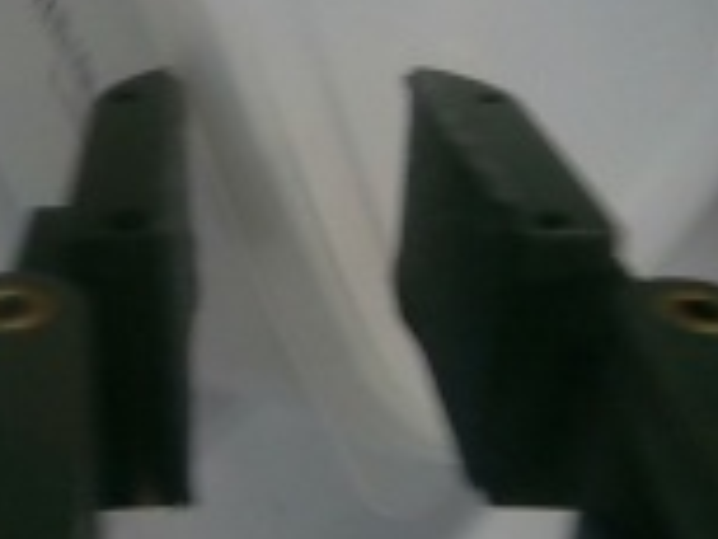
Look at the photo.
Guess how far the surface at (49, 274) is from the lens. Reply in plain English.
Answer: The estimated depth of the surface at (49, 274) from the camera is 8 centimetres.
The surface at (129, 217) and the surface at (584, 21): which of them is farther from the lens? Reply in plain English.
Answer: Ranking the surface at (129, 217) and the surface at (584, 21) by depth, the farther comes out as the surface at (584, 21).
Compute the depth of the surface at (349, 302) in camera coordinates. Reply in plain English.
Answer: The surface at (349, 302) lies at roughly 11 centimetres from the camera.
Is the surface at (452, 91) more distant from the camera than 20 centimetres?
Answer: No
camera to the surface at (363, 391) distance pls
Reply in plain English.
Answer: The surface at (363, 391) has a depth from the camera of 11 centimetres.
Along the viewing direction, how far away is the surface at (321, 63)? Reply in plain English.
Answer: The camera sees the surface at (321, 63) at a depth of 12 centimetres.
